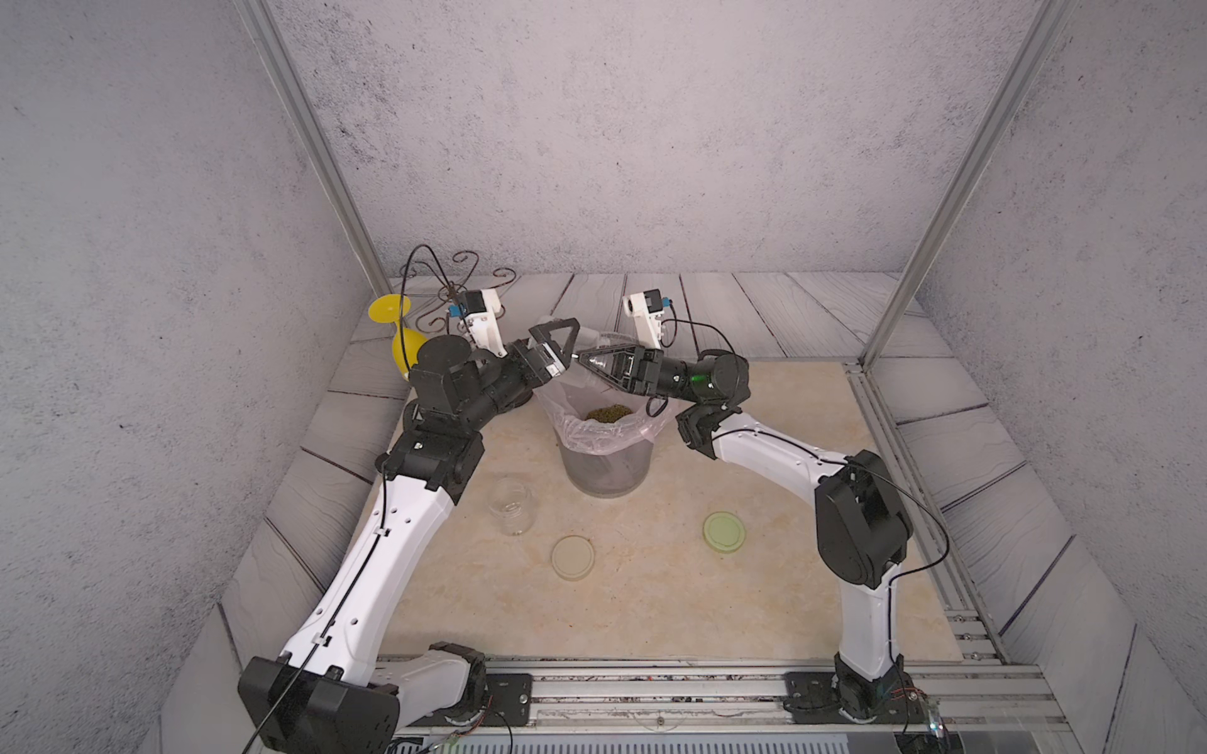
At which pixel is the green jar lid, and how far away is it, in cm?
(722, 530), 92.6 cm
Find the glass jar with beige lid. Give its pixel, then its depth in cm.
(513, 512), 86.7 cm
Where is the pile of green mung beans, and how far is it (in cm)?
(616, 411), 102.8 cm
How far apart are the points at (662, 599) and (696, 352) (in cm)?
64.5
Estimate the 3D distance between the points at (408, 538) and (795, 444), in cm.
45.1
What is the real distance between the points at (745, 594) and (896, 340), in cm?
74.6
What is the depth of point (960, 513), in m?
0.952
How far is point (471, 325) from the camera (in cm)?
59.2
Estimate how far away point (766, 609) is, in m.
0.839
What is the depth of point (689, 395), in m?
0.678
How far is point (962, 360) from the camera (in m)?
0.942
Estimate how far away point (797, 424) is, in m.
1.117
